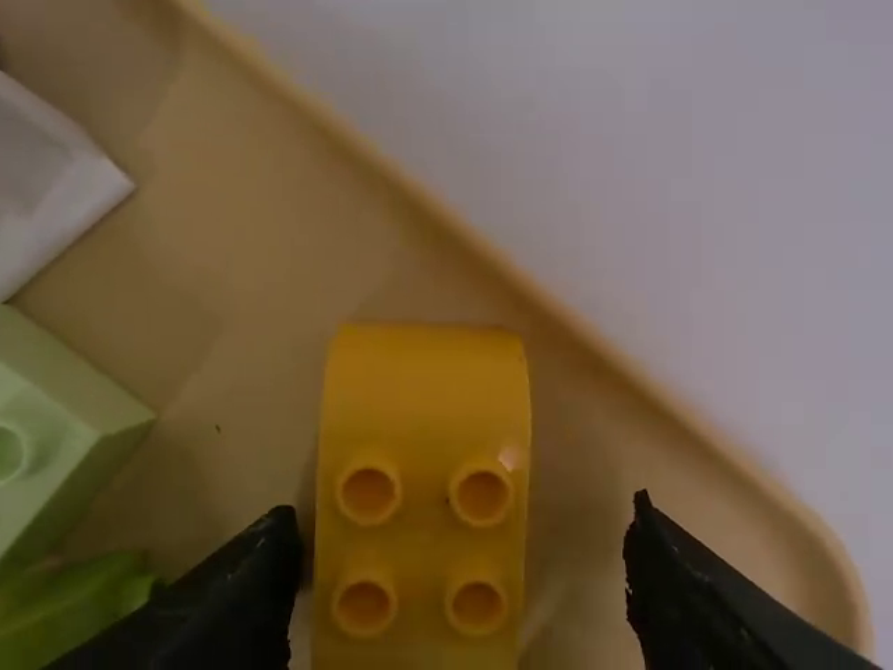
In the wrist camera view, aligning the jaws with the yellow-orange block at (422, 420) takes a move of 0.6 centimeters left and 2.6 centimeters up.
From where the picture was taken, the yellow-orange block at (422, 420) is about 8.1 centimeters away.
